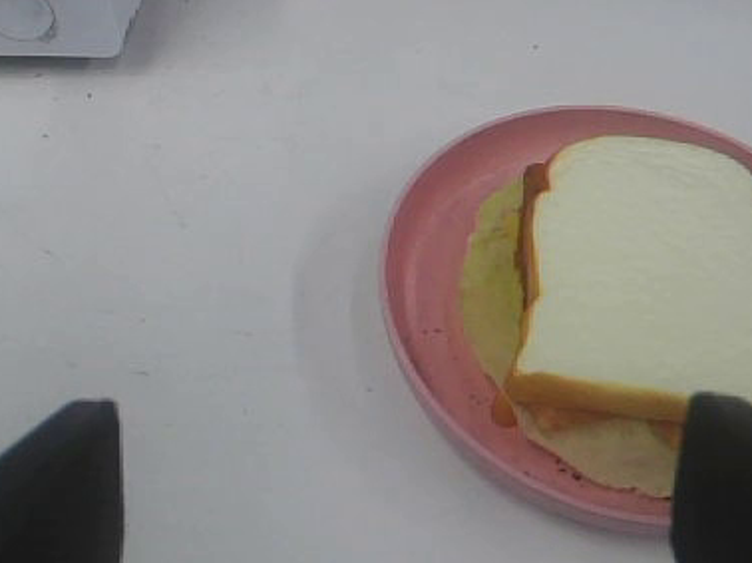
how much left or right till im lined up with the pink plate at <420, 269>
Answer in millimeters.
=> Looks like 15 millimeters to the right.
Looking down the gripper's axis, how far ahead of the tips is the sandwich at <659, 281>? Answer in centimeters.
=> Roughly 24.4 centimeters.
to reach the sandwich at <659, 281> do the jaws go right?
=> yes
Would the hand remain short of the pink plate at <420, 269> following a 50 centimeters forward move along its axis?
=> no
